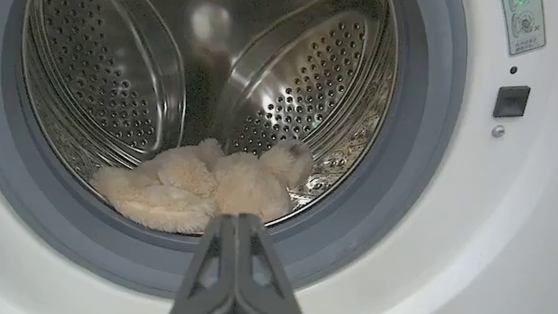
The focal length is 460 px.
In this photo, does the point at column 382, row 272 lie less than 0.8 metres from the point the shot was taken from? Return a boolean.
true

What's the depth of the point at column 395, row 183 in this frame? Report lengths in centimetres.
about 36 centimetres

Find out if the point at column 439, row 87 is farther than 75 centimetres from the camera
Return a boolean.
false

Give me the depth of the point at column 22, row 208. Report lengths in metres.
about 0.32 metres

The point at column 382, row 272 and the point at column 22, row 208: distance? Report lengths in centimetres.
about 29 centimetres

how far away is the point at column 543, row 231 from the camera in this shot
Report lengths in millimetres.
about 371 millimetres

